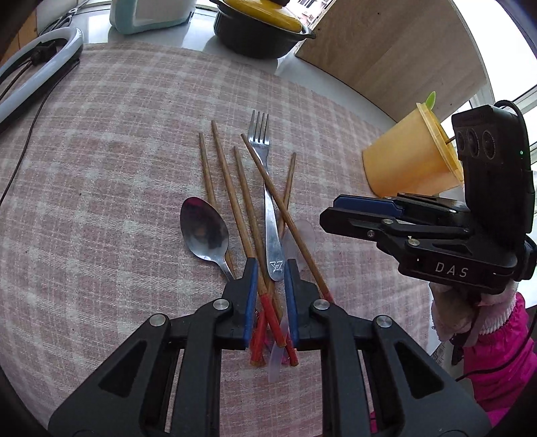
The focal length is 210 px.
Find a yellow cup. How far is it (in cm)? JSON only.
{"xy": [412, 158], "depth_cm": 21.9}
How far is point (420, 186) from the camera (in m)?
0.24
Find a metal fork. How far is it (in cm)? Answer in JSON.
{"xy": [268, 201], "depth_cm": 18.7}
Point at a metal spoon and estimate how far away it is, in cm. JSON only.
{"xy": [204, 232], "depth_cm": 15.1}
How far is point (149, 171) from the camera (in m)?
0.15
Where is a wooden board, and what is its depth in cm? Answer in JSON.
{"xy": [396, 60], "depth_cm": 33.0}
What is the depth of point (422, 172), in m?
0.22
